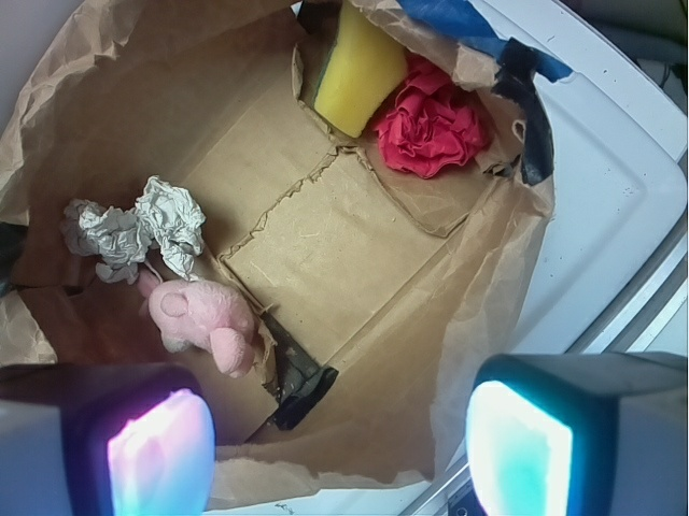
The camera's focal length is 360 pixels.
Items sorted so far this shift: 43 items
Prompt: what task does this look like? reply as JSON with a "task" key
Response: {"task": "picking items from or placing them into a paper bag"}

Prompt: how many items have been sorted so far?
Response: 43 items

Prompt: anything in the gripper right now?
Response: no, it's empty

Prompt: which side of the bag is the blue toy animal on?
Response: left side, but it's pink, not blue

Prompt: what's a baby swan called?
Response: a cygnet

Prompt: Which sits closer to the camera, pixel (284,55) or the red cloth at (431,132), in this frame?
Response: Looks like the red cloth at (431,132).

